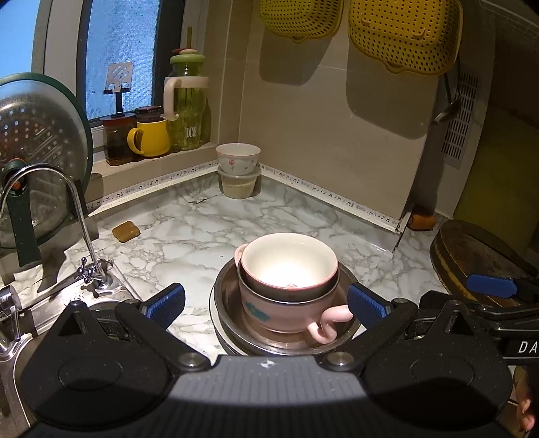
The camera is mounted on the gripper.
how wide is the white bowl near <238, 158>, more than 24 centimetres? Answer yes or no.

no

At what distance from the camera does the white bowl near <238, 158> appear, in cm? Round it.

58

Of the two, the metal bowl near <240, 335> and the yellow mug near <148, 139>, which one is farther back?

yellow mug

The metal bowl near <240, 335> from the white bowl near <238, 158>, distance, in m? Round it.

0.43

